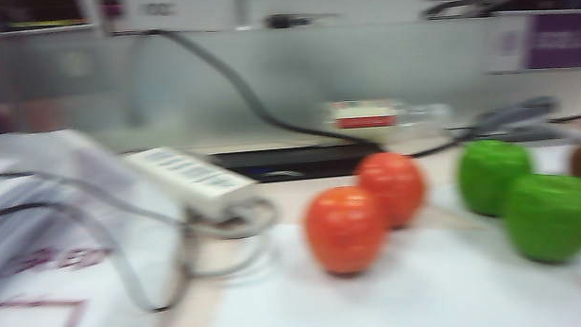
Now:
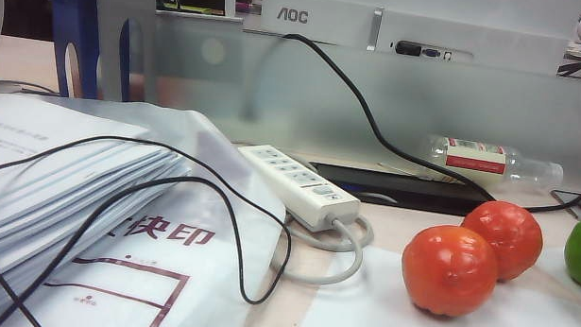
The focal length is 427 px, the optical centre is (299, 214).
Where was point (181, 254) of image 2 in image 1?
[74, 280]
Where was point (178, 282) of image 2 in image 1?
[73, 309]
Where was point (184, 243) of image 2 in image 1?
[76, 268]
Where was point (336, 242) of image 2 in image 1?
[242, 228]
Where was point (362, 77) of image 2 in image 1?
[239, 59]
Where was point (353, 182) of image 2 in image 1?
[256, 165]
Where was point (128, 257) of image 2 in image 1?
[16, 297]
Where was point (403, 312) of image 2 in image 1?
[314, 279]
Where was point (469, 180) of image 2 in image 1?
[360, 139]
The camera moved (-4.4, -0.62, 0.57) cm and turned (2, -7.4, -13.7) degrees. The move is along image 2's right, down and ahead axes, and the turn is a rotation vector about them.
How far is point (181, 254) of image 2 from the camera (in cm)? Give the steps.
Same point in image 1: (74, 280)
Lens distortion: small
With the camera's turn undone = (74, 280) rotated by (-2, 7.4, 13.7) degrees = (129, 245)
Parallax in x = 129 - 181 = -52 px
Pixels from centre = 129 - 299 = -170 px
Depth = (focal length * move right - pixels from centre * move ahead) / parallax = (427 * (-4.4) - (-170) * 0.57) / (-52) = (-1878.8 - (-96.9)) / (-52) = -1781.9 / (-52) = 34.3 cm
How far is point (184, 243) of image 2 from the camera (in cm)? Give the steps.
Same point in image 1: (76, 268)
Lens distortion: small
With the camera's turn undone = (76, 268) rotated by (-2, 7.4, 13.7) degrees = (134, 234)
Parallax in x = 134 - 184 = -50 px
Pixels from centre = 134 - 299 = -165 px
Depth = (focal length * move right - pixels from centre * move ahead) / parallax = (427 * (-4.4) - (-165) * 0.57) / (-50) = (-1878.8 - (-94.05)) / (-50) = -1784.75 / (-50) = 35.7 cm
